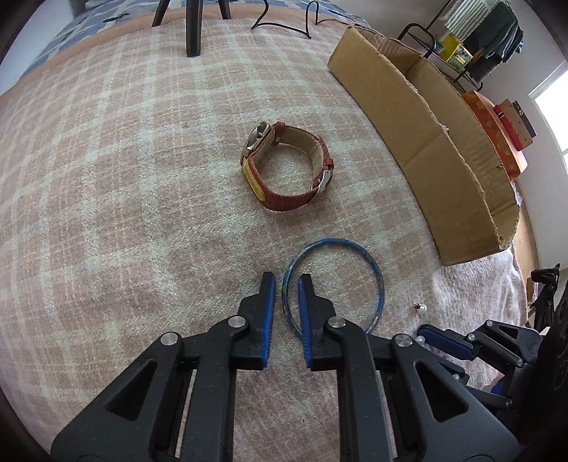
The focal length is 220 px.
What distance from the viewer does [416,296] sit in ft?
0.469

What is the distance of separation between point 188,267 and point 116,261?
45mm

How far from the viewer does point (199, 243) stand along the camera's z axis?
0.114 meters

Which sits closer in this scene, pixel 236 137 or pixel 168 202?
pixel 168 202

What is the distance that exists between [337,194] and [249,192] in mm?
60

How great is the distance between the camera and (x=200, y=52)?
6.60 inches

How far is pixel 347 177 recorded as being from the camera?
155mm

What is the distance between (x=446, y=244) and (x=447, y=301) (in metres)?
0.055

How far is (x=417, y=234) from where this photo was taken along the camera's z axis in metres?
0.159

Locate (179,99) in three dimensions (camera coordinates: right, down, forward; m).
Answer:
(-0.085, -0.100, 0.140)

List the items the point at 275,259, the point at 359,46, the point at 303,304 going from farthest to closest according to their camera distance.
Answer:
the point at 359,46, the point at 275,259, the point at 303,304

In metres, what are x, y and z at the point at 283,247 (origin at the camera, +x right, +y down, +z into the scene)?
(-0.001, 0.013, 0.126)

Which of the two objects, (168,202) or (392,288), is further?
(392,288)

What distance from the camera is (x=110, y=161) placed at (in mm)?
110

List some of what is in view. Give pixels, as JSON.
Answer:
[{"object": "bangle", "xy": [371, 262]}]

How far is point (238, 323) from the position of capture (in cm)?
7.4

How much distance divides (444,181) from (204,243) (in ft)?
0.572

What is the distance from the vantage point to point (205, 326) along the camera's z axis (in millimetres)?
101
